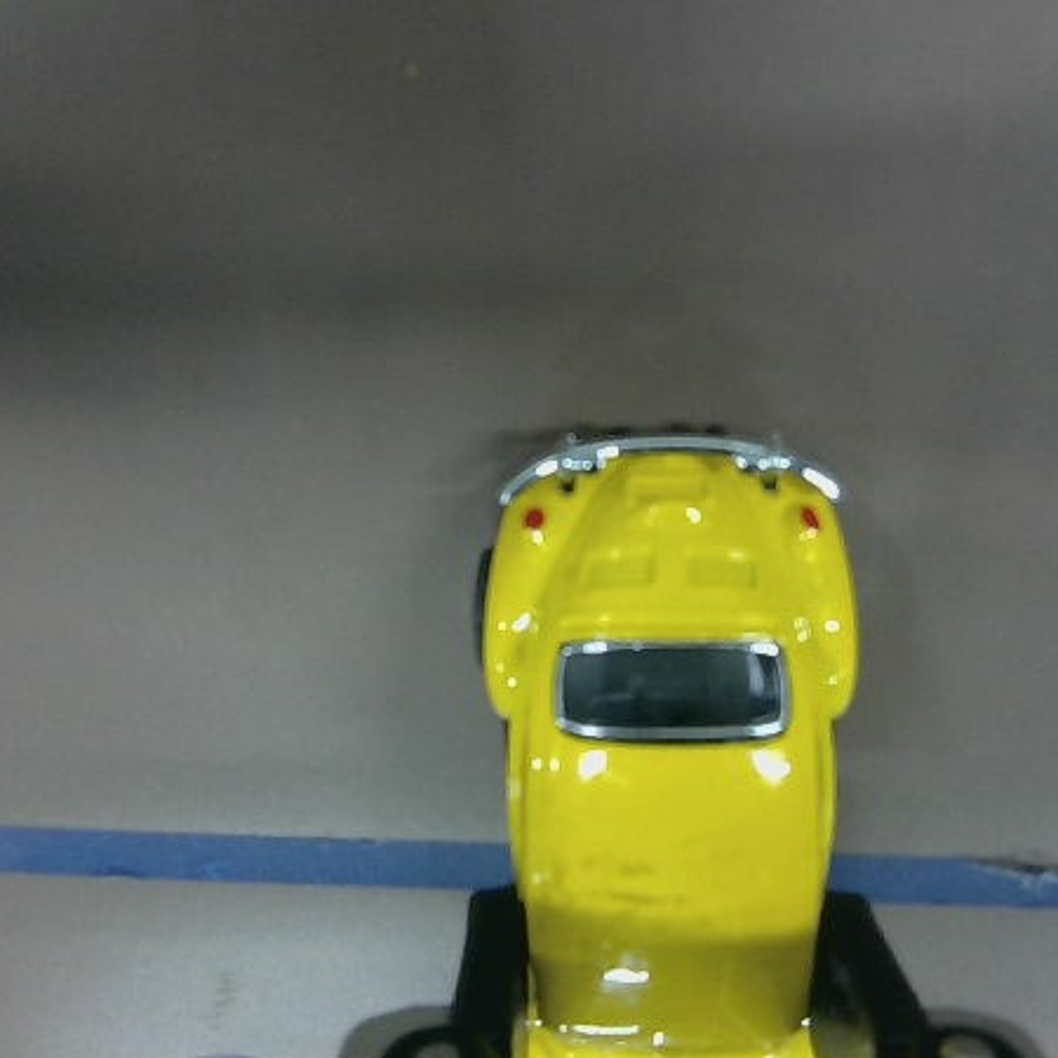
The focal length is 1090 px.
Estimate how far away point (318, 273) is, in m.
0.136
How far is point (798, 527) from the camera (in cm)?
13.1
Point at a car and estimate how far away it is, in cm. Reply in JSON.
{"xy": [668, 753], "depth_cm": 12.8}
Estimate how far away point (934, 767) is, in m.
0.165
